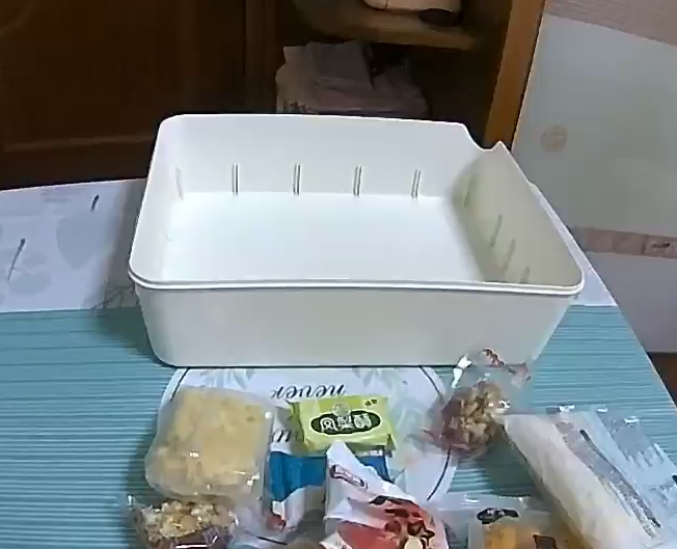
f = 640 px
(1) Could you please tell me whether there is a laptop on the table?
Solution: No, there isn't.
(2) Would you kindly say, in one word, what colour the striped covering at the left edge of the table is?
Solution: Teal
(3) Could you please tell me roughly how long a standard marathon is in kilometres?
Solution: About 42 kilometres.
(4) Measure how far the white bin located at x=357, y=311 and the spot at x=211, y=223 are from each other. Round it.
Solution: approx. 0.22 metres
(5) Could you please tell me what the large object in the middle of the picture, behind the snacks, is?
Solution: It is an empty white plastic bin.
